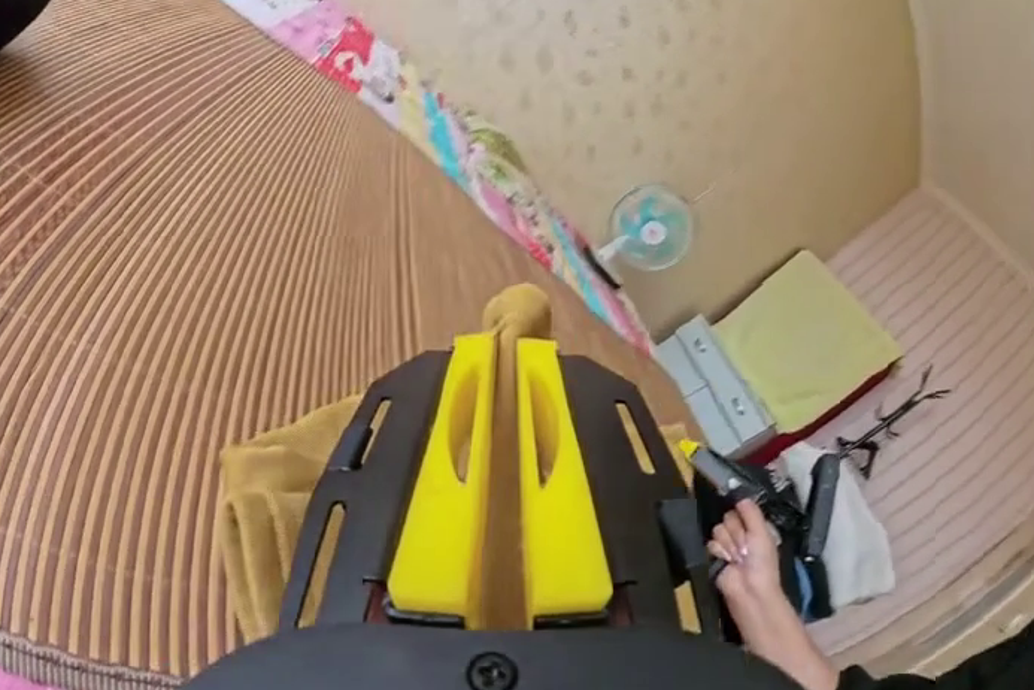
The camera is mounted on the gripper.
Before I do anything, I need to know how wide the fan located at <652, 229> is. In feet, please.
1.3 ft.

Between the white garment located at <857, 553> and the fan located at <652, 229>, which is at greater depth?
The fan.

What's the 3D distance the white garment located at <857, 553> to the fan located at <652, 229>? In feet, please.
5.2 ft.

